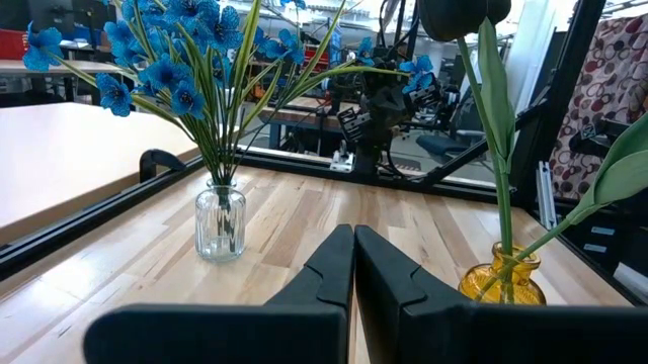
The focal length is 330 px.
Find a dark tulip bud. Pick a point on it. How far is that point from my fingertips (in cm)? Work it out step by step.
Where the fingertips would meet: pixel (356, 241), depth ≈ 11.0 cm
Dark tulip bud: pixel (453, 18), depth ≈ 18.9 cm
Ahead = object depth - fingertip depth = 18.9 - 11.0 = 7.9 cm
Right of the fingertips ≈ 6.4 cm
Down from the fingertips ≈ -11.6 cm
Straight-line distance = sqrt(ahead^2 + right^2 + down^2) = sqrt(7.9^2 + 6.4^2 + (-11.6)^2) = 15.4 cm
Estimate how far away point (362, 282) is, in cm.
8.8
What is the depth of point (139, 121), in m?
1.093
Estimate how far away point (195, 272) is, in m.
0.386
